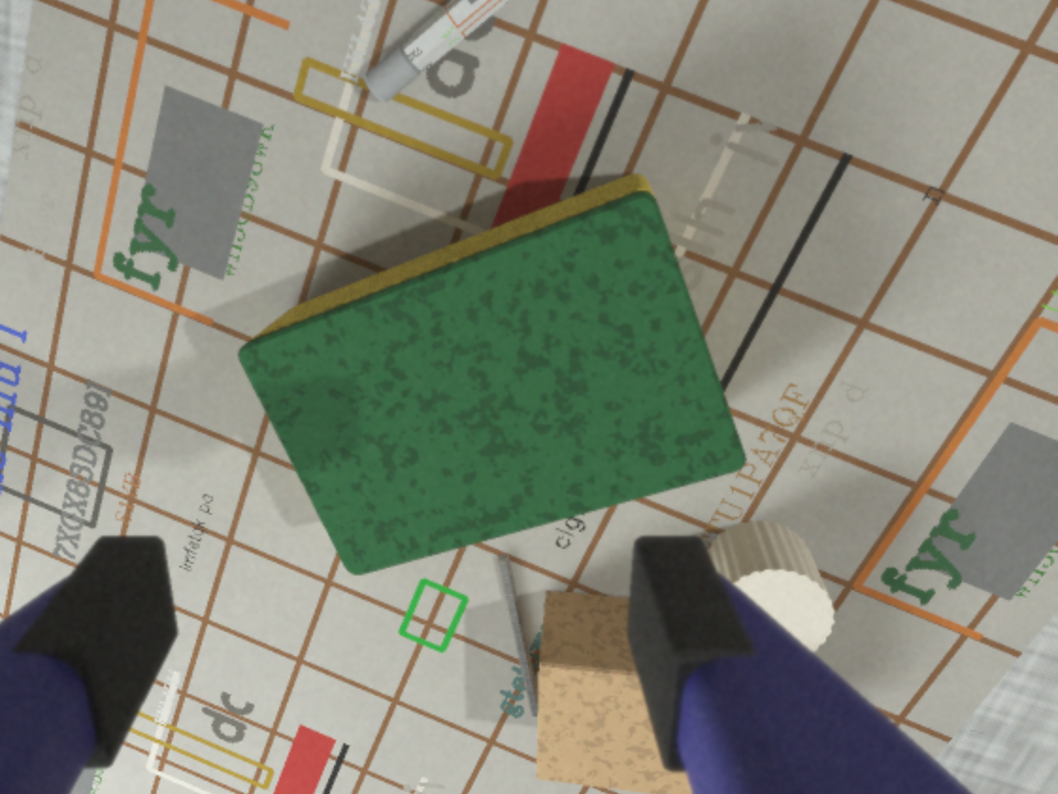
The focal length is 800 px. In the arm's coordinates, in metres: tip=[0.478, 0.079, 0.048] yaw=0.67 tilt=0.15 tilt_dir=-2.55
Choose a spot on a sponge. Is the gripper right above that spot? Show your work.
Sponge: at (498, 383)
Going straight down, the gripper lands at: (483, 368)
Error right in the image ≈ 0.004 m
Error up in the image ≈ -0.003 m
Image right, in the arm's axes = (cos(yaw), sin(yaw)) = (cos(0.67), sin(0.67)) = (0.784, 0.621)
Image up, in the arm's axes = (-sin(yaw), cos(yaw)) = (-0.621, 0.784)
Move = error right * image right + error up * image up = 0.004 * (0.784, 0.621) + (-0.003) * (-0.621, 0.784) = (0.005, 0.000) m
Target = tip + move = (0.478, 0.079) + (0.005, 0.000) = (0.483, 0.079) m
Length of the move = sqrt(0.005^2 + 0.000^2) = 0.005 m
Lined up (within 0.02 m)? 0.005 < 0.02, so yes
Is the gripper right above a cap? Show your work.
Cap: at (776, 578)
Going straight down, the gripper lands at: (483, 368)
Error right in the image ≈ 0.078 m
Error up in the image ≈ -0.061 m
Image right, in the arm's axes = (cos(yaw), sin(yaw)) = (cos(0.67), sin(0.67)) = (0.784, 0.621)
Image up, in the arm's axes = (-sin(yaw), cos(yaw)) = (-0.621, 0.784)
Move = error right * image right + error up * image up = 0.078 * (0.784, 0.621) + (-0.061) * (-0.621, 0.784) = (0.099, 0.001) m
Target = tip + move = (0.478, 0.079) + (0.099, 0.001) = (0.577, 0.080) m
Length of the move = sqrt(0.099^2 + 0.001^2) = 0.099 m
Lined up (within 0.02 m)? 0.099 >= 0.02, so no
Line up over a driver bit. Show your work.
Driver bit: at (519, 632)
Going straight down, the gripper lands at: (483, 368)
Error right in the image ≈ 0.007 m
Error up in the image ≈ -0.105 m
Image right, in the arm's axes = (cos(yaw), sin(yaw)) = (cos(0.67), sin(0.67)) = (0.784, 0.621)
Image up, in the arm's axes = (-sin(yaw), cos(yaw)) = (-0.621, 0.784)
Move = error right * image right + error up * image up = 0.007 * (0.784, 0.621) + (-0.105) * (-0.621, 0.784) = (0.071, -0.078) m
Target = tip + move = (0.478, 0.079) + (0.071, -0.078) = (0.549, 0.001) m
Length of the move = sqrt(0.071^2 + (-0.078)^2) = 0.105 m
Lined up before the move (within 0.02 m)? 0.105 >= 0.02, so no
